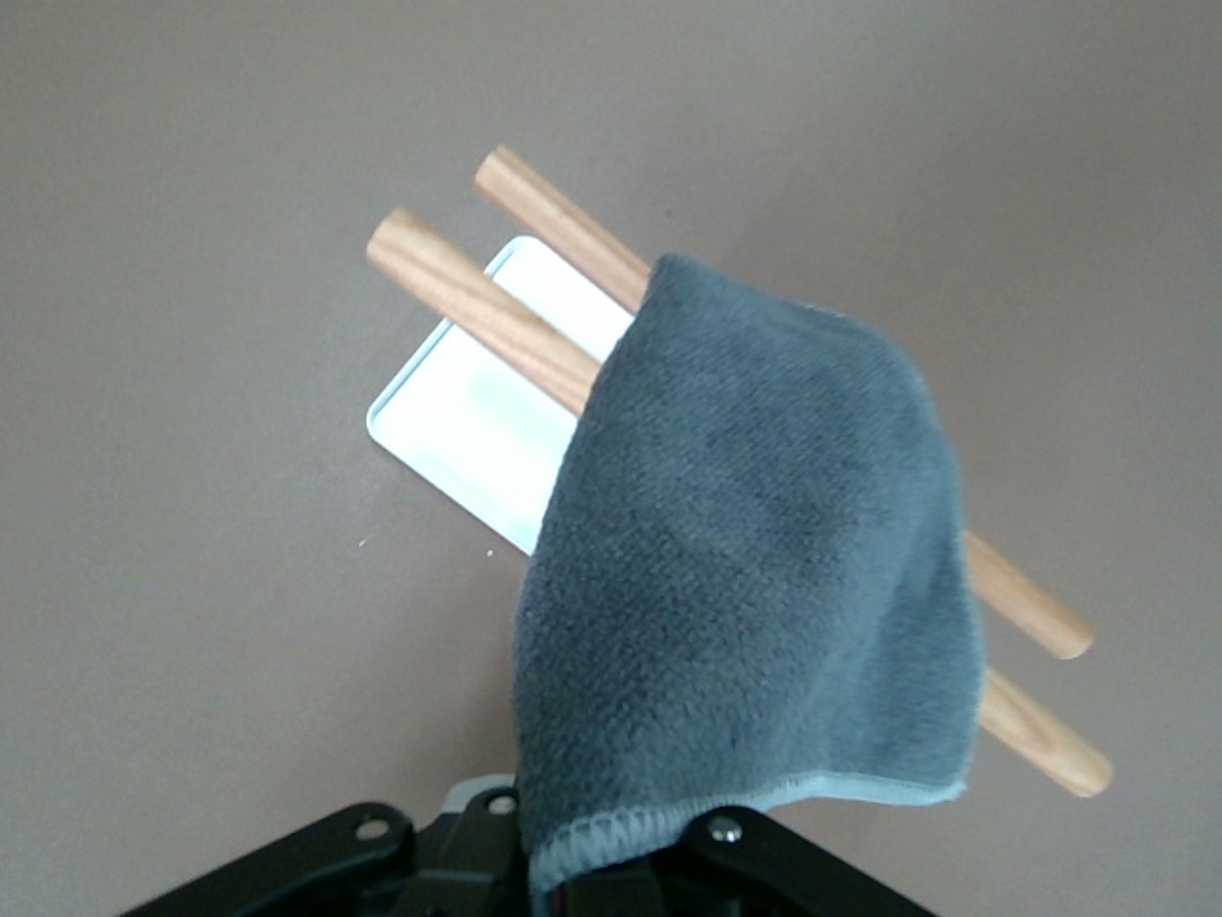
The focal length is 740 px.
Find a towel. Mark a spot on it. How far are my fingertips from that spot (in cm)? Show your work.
Where the fingertips would meet: pixel (570, 746), depth ≈ 16.4 cm
Towel: pixel (749, 631), depth ≈ 12.0 cm
Ahead = object depth − fingertip depth = 12.0 − 16.4 = -4.4 cm
Right of the fingertips ≈ 3.2 cm
Down from the fingertips ≈ -3.6 cm
Total distance = √(ahead² + right² + down²) = √((-4.4)² + 3.2² + (-3.6)²) = 6.5 cm
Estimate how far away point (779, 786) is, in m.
0.120
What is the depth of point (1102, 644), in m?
0.347
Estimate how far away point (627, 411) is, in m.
0.136
